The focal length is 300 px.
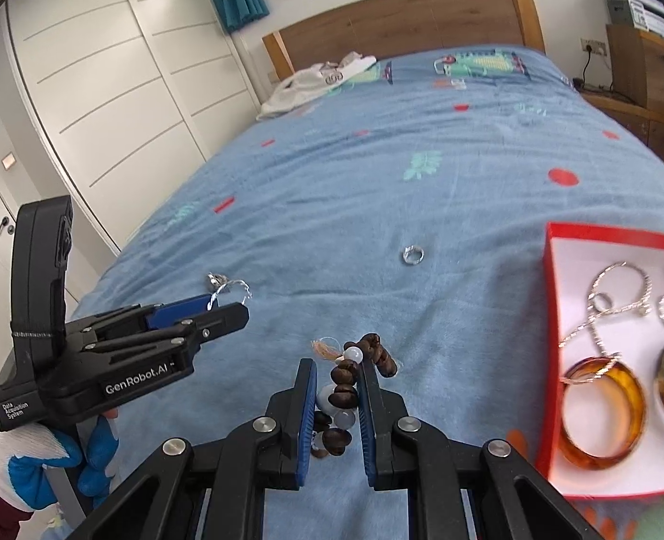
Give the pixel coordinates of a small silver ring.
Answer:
[412, 255]

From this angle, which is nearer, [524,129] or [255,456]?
[255,456]

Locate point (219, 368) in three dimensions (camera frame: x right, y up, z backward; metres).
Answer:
(-0.105, -0.089, -0.247)

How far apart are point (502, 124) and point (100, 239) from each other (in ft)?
4.648

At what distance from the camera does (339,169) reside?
0.462 m

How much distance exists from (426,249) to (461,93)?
0.699 metres

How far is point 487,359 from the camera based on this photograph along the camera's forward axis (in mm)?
169

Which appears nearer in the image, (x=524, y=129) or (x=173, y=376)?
(x=173, y=376)

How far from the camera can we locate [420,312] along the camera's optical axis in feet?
0.699

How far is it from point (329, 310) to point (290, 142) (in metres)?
0.613

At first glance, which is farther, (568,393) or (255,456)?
(568,393)

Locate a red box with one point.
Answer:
(616, 238)

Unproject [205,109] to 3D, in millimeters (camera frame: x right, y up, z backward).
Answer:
(-727, 937, -1411)

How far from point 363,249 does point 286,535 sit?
25.5 centimetres

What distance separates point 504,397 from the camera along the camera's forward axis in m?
0.146

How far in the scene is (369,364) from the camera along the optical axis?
0.374 feet

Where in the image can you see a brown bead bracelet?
[346, 391]

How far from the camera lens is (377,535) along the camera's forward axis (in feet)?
0.363

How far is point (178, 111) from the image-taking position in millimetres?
1252

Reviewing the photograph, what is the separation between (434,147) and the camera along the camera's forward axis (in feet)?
1.427
